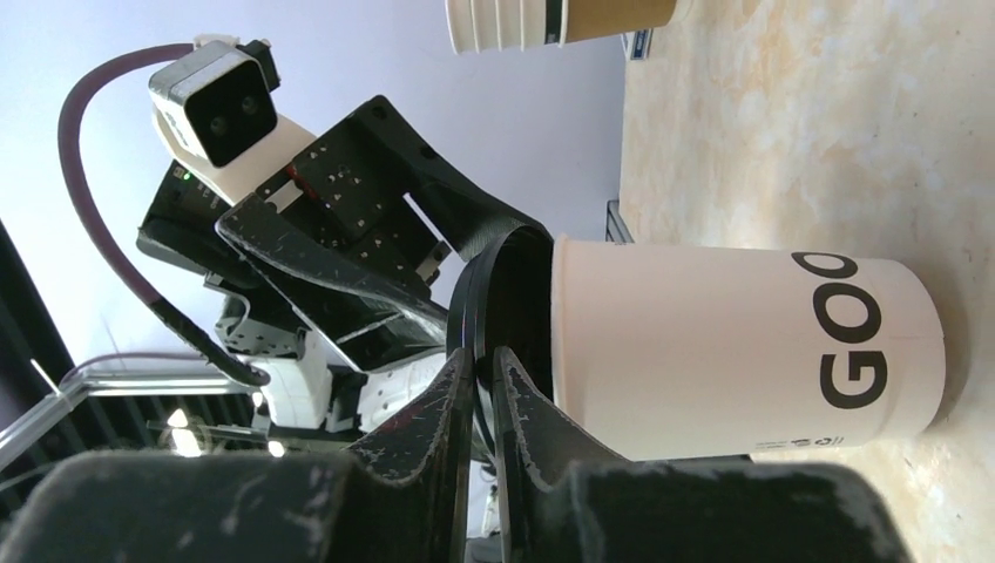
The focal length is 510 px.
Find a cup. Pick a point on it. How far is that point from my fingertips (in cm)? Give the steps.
Where the fingertips would meet: at (484, 355), depth ~ 14.9 cm
Cup: at (733, 351), depth ~ 14.4 cm
Forward = object depth - fingertip depth = 14.4 - 14.9 = -0.5 cm
Right of the fingertips ~ 7.1 cm
Down from the fingertips ~ -0.2 cm
Straight-line distance = sqrt(forward**2 + right**2 + down**2) = sqrt((-0.5)**2 + 7.1**2 + (-0.2)**2) = 7.1 cm
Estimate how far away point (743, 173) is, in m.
0.288
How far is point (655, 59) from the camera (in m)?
0.458
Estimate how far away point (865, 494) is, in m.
0.033
